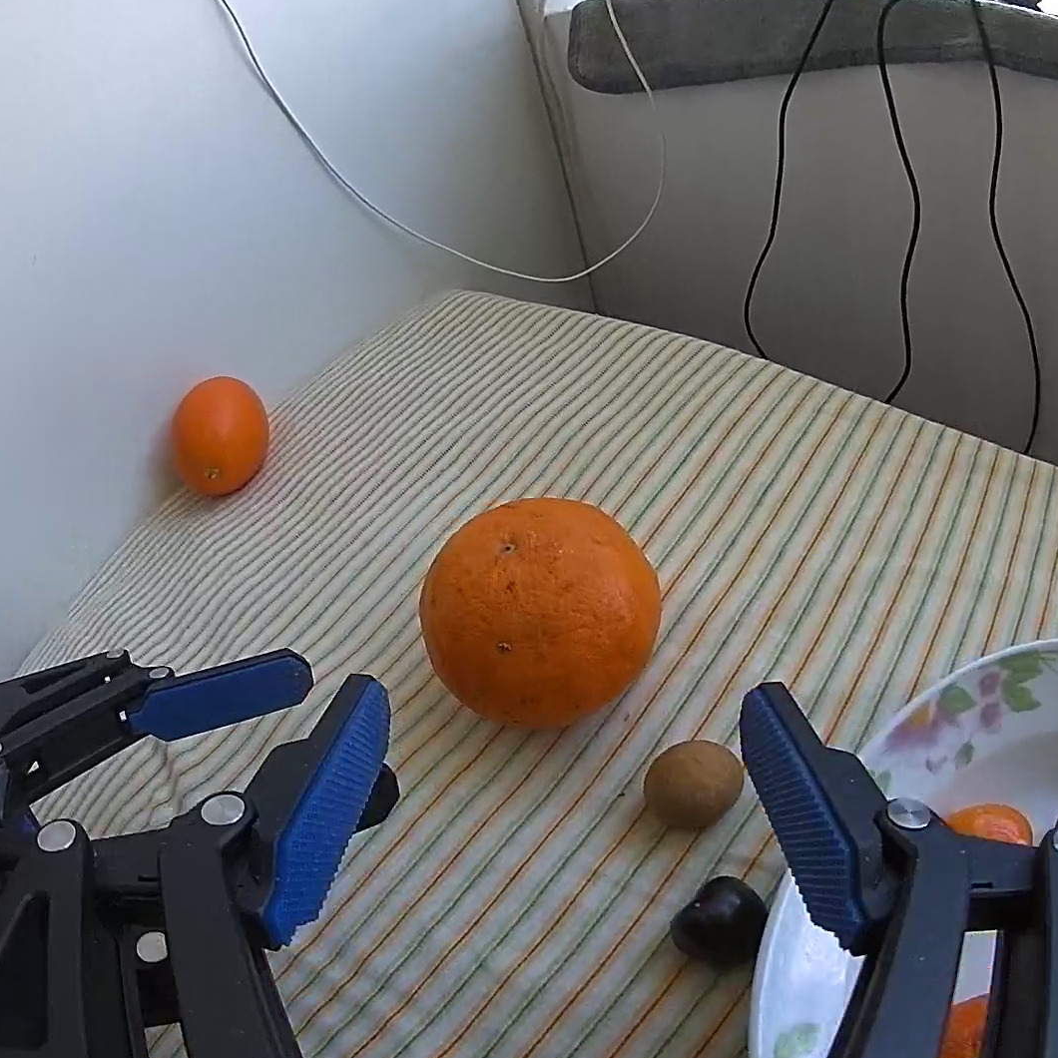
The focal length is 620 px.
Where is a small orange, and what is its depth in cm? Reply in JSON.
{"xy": [221, 435], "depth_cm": 30.1}
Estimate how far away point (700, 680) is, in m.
0.189
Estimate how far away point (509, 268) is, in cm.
48.3
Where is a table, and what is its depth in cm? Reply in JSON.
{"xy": [806, 497], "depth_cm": 22.7}
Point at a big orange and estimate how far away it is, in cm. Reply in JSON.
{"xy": [542, 614], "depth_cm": 15.8}
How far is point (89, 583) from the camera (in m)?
0.308
